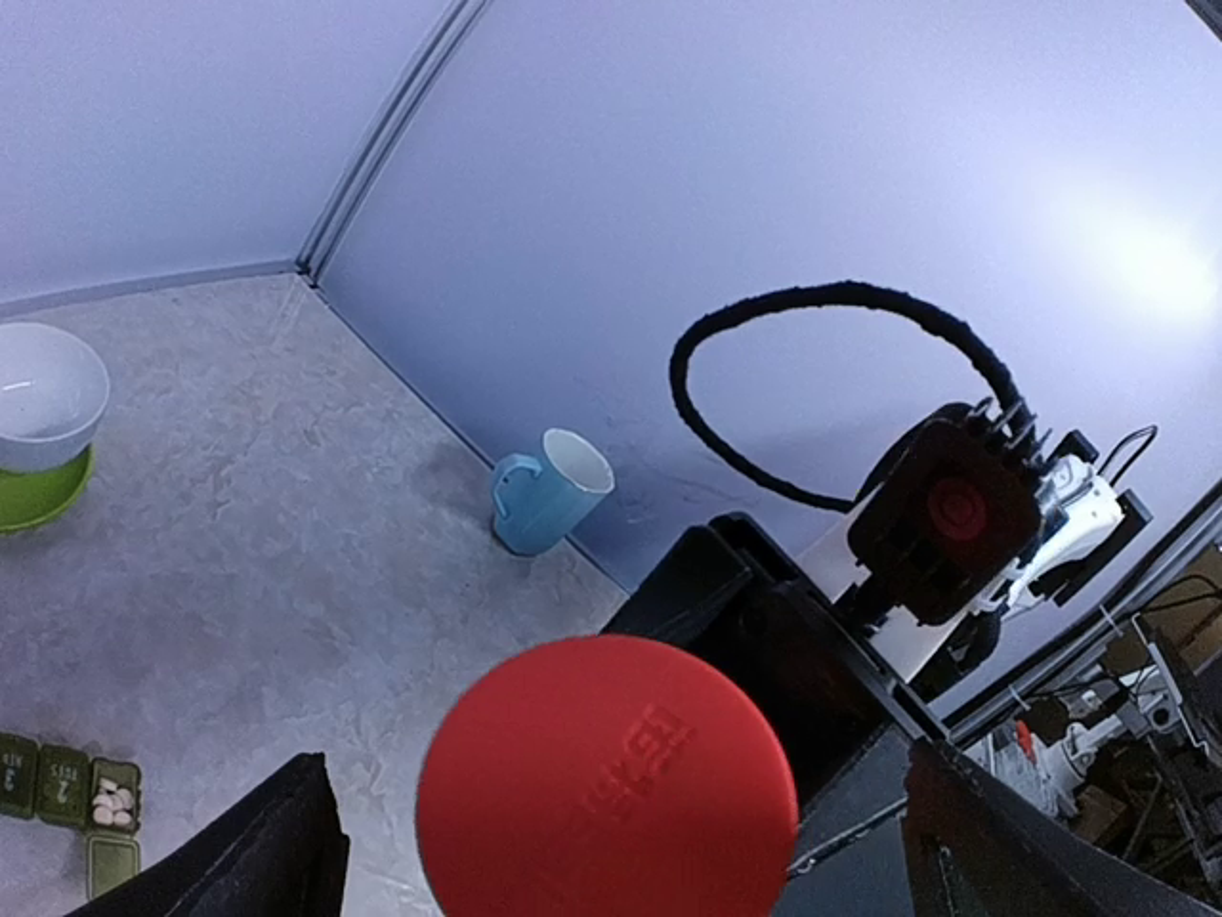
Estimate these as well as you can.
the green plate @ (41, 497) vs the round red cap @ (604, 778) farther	green plate
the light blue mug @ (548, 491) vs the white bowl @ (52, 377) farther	light blue mug
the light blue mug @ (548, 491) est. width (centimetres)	13
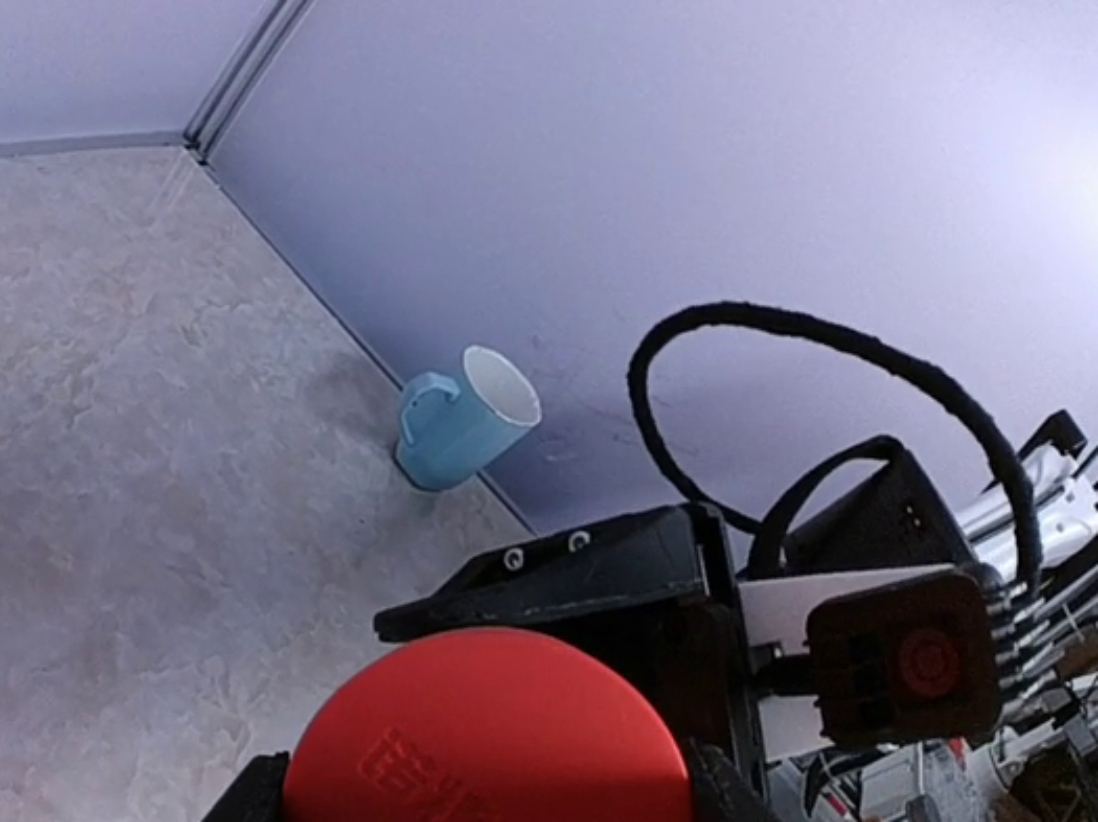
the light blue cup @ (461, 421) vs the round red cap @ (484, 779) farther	light blue cup
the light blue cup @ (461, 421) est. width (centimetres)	13
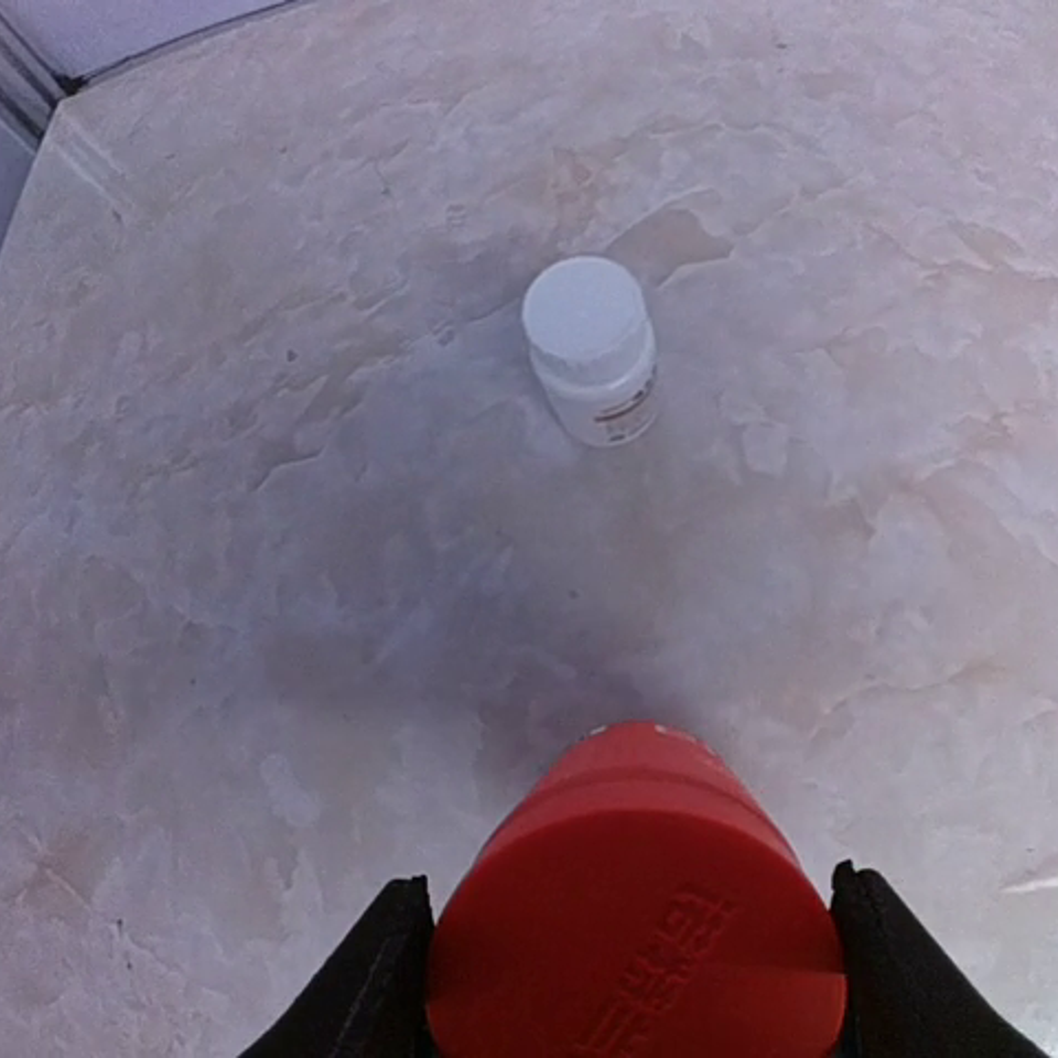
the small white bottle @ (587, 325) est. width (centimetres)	3
